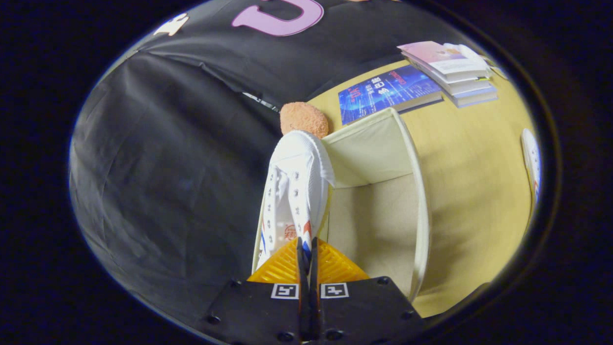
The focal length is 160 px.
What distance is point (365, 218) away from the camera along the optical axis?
27.3 centimetres

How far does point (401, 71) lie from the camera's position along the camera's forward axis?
30.2 cm

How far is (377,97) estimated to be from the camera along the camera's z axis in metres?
0.33

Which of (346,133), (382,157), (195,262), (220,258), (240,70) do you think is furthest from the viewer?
(240,70)

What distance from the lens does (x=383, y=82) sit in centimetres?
33.3

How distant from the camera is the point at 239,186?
58.8cm

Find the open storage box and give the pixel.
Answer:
(417, 191)

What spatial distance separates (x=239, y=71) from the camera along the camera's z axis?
0.57 metres

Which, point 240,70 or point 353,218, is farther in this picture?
point 240,70

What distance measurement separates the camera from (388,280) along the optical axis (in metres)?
0.06

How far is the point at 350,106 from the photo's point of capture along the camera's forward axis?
0.38 metres

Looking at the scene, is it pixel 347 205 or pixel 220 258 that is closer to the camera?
pixel 347 205

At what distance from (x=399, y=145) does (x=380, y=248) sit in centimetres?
19.6

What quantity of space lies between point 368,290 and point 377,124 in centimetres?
15.8

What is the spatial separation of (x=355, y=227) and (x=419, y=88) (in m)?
0.37

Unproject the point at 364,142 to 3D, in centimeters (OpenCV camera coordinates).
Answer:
(6.7, -4.1, 17.7)

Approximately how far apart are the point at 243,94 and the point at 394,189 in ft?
2.60

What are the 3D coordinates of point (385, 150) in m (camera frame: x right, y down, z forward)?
(0.099, -0.033, 0.184)
